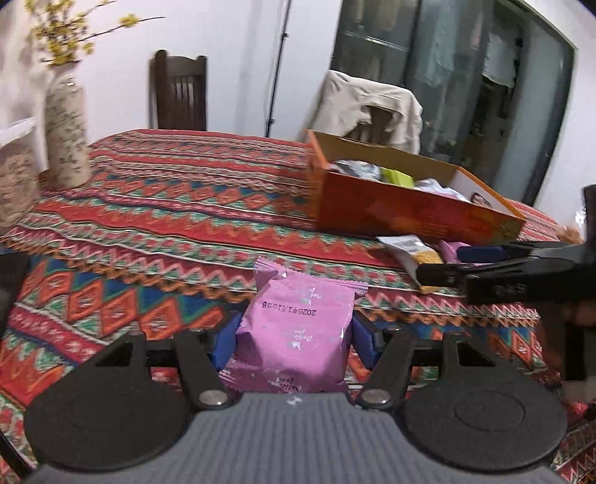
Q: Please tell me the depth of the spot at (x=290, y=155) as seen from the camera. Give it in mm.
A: The estimated depth of the spot at (x=290, y=155) from the camera is 530 millimetres.
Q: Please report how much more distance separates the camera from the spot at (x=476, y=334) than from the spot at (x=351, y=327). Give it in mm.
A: The difference in camera distance, the spot at (x=476, y=334) minus the spot at (x=351, y=327), is 74 millimetres.
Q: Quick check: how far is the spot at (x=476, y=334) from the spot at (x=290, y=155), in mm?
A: Measured in 3D, the distance from the spot at (x=476, y=334) to the spot at (x=290, y=155) is 452 millimetres.
